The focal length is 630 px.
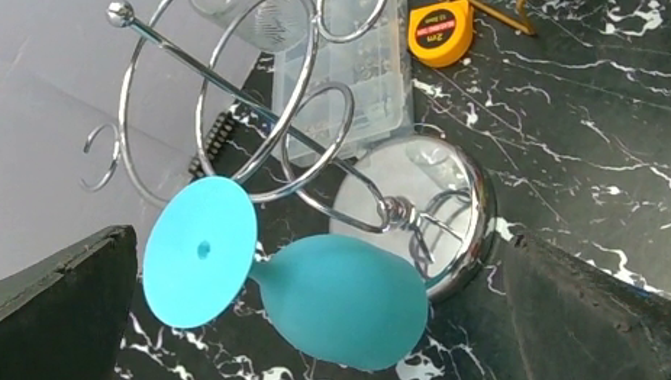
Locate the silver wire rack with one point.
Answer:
(219, 61)

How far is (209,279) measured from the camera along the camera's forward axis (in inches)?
11.77

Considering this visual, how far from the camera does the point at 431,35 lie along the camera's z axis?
0.552m

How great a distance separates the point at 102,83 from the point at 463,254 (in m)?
0.379

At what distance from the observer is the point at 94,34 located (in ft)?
1.901

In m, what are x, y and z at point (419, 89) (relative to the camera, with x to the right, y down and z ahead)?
(0.076, -0.091, 0.565)

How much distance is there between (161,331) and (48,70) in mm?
285

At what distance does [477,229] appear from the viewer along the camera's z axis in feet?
1.563

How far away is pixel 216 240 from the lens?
30.3 cm

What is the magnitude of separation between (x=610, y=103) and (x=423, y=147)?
0.146 metres

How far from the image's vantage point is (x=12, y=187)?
0.579 meters

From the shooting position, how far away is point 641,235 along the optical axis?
42.2 centimetres

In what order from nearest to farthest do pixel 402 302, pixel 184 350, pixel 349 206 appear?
1. pixel 402 302
2. pixel 349 206
3. pixel 184 350

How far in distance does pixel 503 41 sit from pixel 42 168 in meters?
0.441

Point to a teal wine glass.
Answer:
(342, 300)

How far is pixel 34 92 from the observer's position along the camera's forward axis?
1.843ft

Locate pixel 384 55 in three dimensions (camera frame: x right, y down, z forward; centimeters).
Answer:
(4.3, -11.8, 54.8)

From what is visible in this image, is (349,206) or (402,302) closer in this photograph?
(402,302)

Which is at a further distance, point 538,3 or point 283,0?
point 538,3
